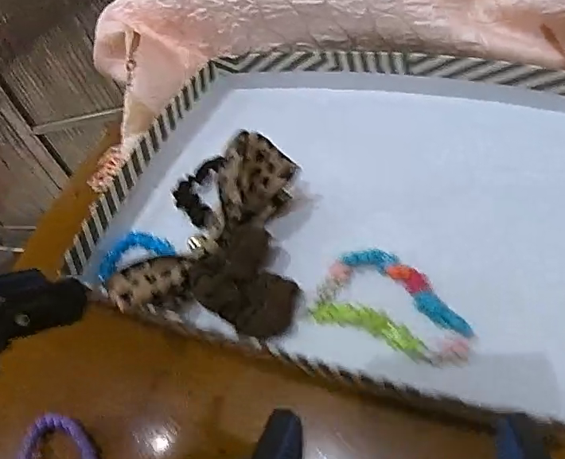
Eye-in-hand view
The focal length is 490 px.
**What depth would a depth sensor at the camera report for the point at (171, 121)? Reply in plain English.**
That's 15.5in.

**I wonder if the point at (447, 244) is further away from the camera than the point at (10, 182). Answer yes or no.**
No.

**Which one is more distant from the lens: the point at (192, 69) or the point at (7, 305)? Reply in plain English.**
That's the point at (192, 69).

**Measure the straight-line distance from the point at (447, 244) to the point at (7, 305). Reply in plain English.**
Approximately 8.7in.

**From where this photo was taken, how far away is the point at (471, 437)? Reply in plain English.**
Approximately 7.7in.

